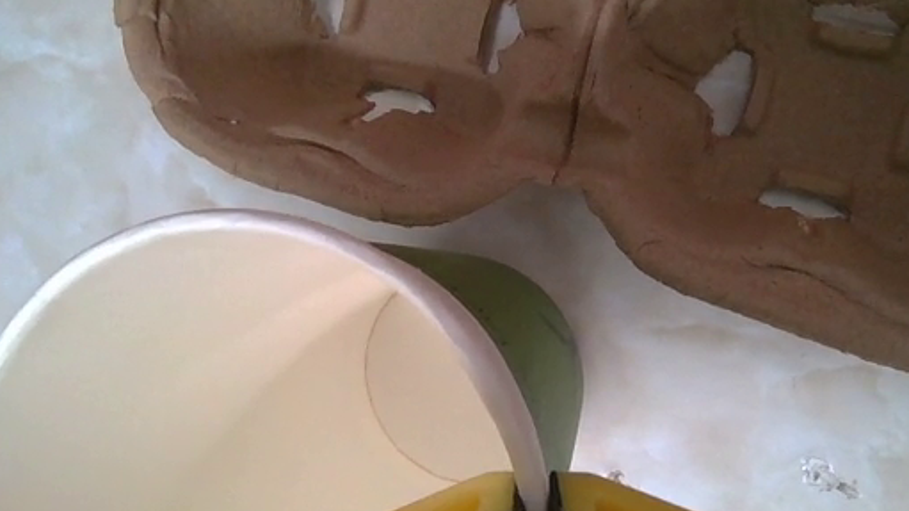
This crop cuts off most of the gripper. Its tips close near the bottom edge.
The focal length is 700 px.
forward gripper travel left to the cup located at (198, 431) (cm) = 3.6
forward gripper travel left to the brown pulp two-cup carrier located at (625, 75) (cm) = 8.5
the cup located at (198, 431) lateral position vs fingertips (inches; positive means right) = -2.6
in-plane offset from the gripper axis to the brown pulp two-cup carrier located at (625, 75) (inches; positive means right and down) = +0.8, -1.5
